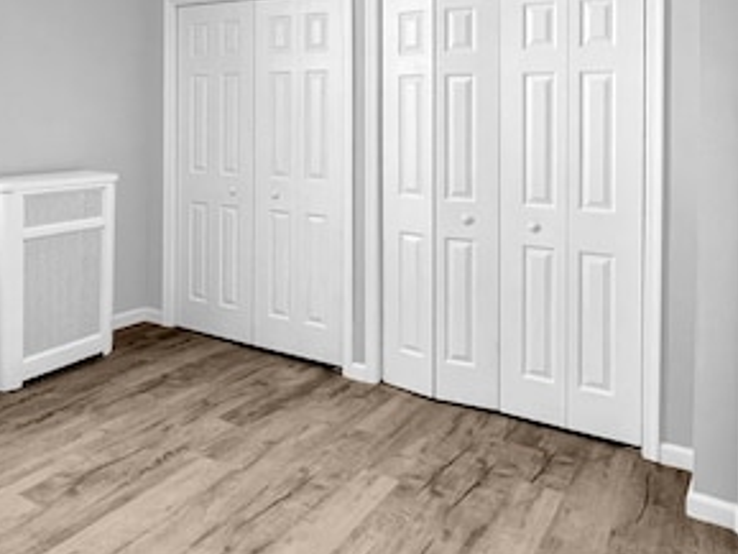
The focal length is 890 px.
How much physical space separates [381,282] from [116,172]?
1.80 metres

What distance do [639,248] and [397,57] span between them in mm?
1437

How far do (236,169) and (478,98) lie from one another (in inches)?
63.3

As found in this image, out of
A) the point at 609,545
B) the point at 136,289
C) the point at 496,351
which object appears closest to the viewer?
the point at 609,545

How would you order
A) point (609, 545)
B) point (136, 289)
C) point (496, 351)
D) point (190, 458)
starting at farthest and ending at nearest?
point (136, 289), point (496, 351), point (190, 458), point (609, 545)

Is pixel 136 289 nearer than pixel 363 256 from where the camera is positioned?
No

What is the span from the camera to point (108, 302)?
4.74 metres

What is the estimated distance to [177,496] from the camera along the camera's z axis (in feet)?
10.2

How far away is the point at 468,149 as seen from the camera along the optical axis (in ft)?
13.5

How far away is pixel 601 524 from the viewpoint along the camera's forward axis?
309cm

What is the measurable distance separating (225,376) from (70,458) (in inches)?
49.6

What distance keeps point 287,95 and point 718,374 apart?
2.65 metres

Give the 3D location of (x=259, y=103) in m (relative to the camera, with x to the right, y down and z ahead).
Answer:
(-0.62, -0.97, 4.90)

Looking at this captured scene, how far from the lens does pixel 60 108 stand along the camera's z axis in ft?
15.3

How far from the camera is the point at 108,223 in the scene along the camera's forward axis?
15.4 feet

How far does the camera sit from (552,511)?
3.17 metres

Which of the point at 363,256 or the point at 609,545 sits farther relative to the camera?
the point at 363,256

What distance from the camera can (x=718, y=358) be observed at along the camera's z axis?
10.3 ft

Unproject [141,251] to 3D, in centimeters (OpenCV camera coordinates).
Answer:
(-143, -16, 545)

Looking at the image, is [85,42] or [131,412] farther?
[85,42]

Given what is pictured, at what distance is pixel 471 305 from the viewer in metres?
4.21

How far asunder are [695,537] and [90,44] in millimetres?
3827

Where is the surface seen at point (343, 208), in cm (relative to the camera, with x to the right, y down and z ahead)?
(-15, -36, 461)
